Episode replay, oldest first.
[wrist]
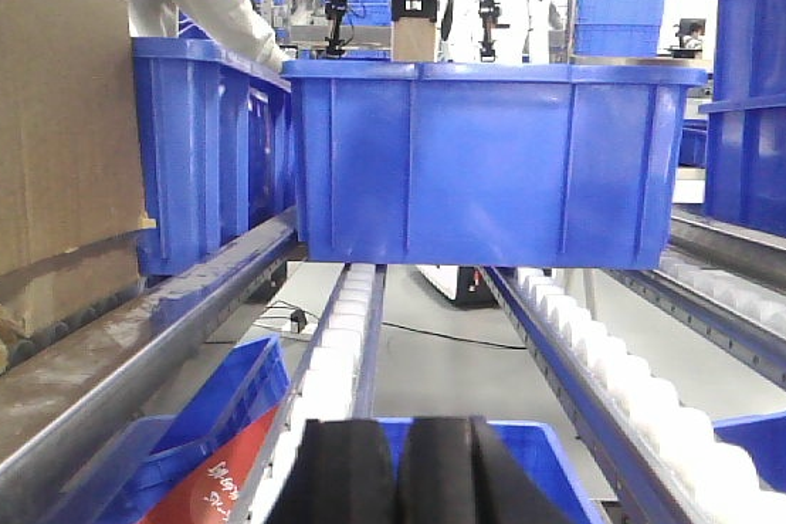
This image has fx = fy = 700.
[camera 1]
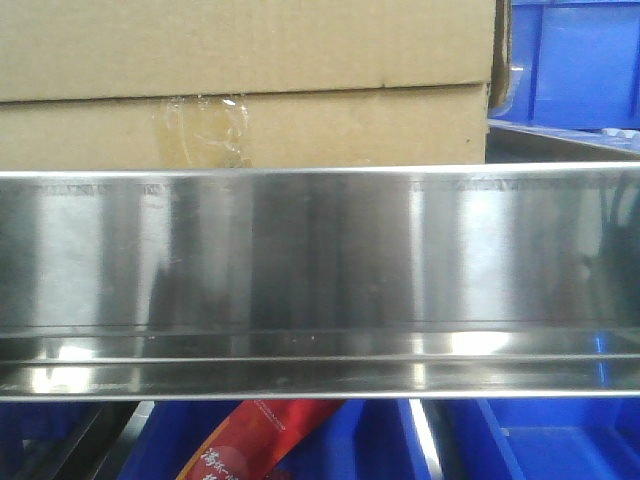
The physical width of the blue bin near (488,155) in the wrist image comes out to 16.5 centimeters.
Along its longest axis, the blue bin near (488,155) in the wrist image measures 32.1 centimeters.
